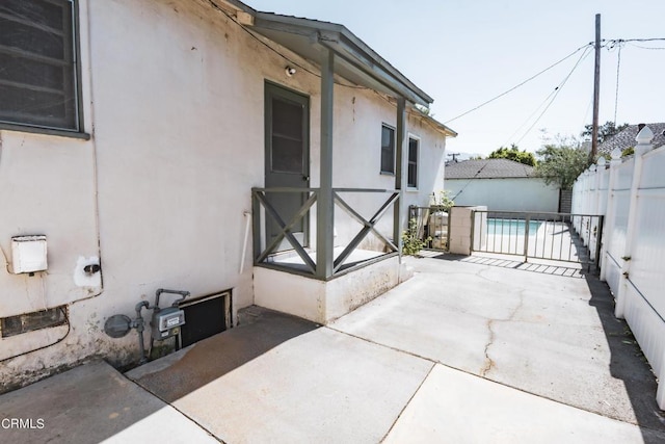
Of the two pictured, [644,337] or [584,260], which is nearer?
[644,337]

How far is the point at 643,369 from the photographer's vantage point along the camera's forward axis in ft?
9.06

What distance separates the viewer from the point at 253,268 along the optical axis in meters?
4.15

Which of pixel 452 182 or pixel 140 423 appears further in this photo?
pixel 452 182

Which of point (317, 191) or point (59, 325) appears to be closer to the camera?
point (59, 325)

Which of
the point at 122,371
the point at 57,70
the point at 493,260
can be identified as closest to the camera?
the point at 57,70

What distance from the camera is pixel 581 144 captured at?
20031 mm

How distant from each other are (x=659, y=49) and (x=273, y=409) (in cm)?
1892

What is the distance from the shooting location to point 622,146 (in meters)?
23.4

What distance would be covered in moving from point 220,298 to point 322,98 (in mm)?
2639

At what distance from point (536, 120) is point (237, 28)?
16415 millimetres

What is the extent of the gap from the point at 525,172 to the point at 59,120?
2619 centimetres

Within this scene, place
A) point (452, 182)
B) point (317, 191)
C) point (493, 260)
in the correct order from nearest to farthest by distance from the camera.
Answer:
1. point (317, 191)
2. point (493, 260)
3. point (452, 182)

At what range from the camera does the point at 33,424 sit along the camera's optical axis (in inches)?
77.0

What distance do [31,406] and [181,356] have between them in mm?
1016

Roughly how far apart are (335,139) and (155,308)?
3.95 metres

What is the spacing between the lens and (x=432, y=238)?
8.76 m

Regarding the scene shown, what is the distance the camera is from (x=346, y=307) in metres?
3.99

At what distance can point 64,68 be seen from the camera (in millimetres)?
2479

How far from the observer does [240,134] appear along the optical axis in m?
3.88

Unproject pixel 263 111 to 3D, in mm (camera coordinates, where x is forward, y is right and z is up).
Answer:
(4145, -890, 1419)

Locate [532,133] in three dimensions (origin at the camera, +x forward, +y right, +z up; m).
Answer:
(21.78, 13.54, 5.98)

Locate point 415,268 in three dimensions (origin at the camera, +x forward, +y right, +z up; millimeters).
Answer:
(6426, 1650, -934)
